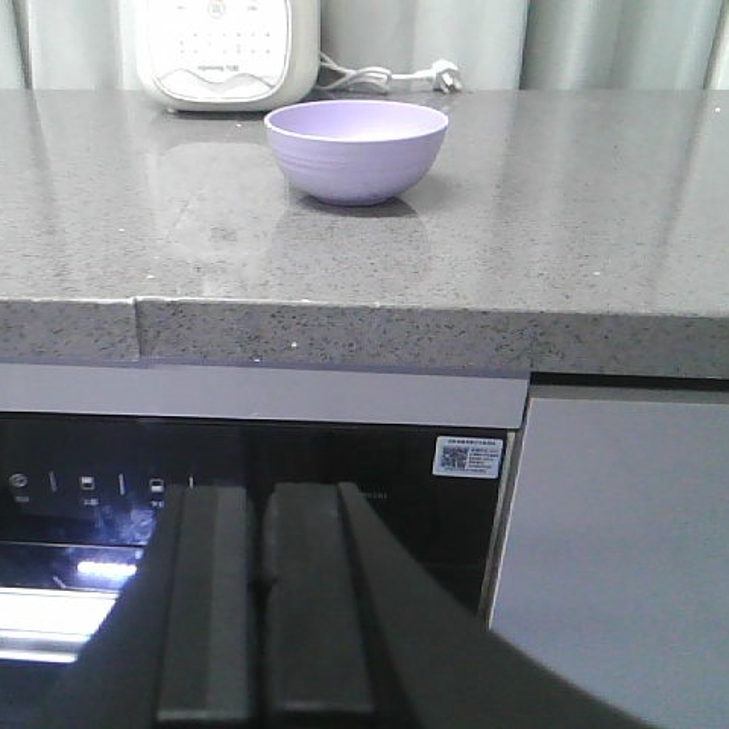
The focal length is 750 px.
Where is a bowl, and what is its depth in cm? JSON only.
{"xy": [345, 151], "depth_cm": 50.7}
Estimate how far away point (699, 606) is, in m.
0.51
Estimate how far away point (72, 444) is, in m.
0.50
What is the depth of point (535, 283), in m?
0.44
